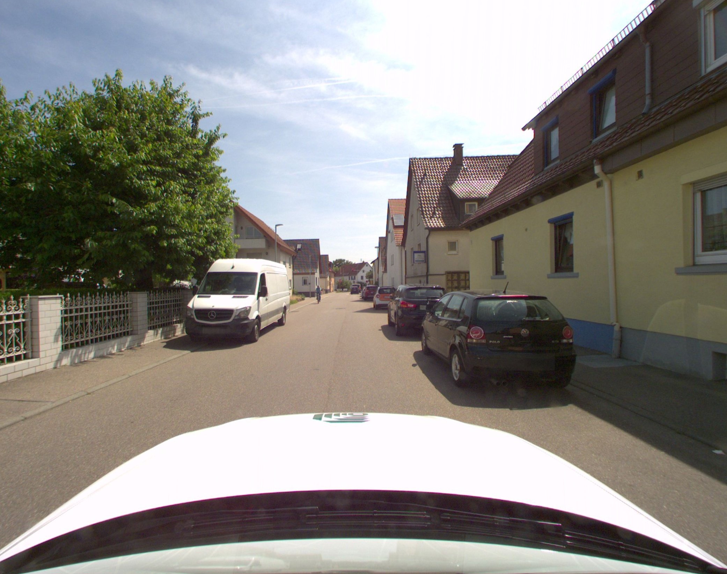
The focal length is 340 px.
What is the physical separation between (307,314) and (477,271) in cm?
1009

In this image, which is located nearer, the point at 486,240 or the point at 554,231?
the point at 554,231

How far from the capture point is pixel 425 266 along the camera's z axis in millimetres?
22947

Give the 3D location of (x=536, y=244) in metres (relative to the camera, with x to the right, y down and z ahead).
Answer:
(4.63, -1.14, 9.60)

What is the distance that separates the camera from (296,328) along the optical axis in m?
12.6

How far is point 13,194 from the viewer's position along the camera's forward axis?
21.5 feet

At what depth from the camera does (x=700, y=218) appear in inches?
219

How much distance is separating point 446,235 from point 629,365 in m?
16.5

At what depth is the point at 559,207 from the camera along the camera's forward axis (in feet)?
28.2

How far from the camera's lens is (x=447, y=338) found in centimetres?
513

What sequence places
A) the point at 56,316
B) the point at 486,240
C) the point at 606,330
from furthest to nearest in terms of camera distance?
the point at 486,240 > the point at 606,330 > the point at 56,316

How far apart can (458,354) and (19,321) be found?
8151 millimetres

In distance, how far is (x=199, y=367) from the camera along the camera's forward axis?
22.0 ft

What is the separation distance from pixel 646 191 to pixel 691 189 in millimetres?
637

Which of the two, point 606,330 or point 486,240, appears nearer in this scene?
point 606,330

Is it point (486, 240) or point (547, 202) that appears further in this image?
point (486, 240)

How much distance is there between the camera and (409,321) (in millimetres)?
10134

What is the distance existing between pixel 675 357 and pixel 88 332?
11.2 meters

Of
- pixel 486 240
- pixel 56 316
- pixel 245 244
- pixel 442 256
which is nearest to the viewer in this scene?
pixel 56 316

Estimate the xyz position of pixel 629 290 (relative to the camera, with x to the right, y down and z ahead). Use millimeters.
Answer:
(4780, 56, 6595)

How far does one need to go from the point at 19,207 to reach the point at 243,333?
6275mm

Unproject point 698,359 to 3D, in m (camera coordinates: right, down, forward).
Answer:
(4.85, 1.05, 5.40)

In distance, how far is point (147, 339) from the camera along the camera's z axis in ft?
29.9
